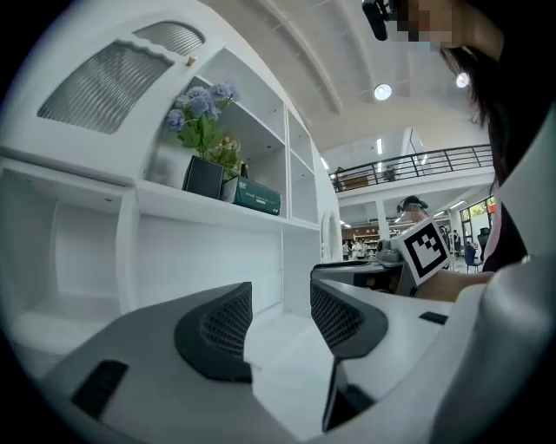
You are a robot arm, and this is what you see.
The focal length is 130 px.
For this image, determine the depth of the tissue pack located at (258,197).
Around 33.6 cm
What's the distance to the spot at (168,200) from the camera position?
Around 19.6 cm
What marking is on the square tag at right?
A black and white blocky pattern
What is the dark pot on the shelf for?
Holding flowers
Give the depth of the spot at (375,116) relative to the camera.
Around 362.6 cm
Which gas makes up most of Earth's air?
Nitrogen
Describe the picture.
A fisheye view past gripper jaws shows a white shelf unit with blue flowers in a dark pot and a dark green pack, with people and a railed upper level in a bright hall behind.
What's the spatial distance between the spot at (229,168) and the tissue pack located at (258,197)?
Around 18.6 cm
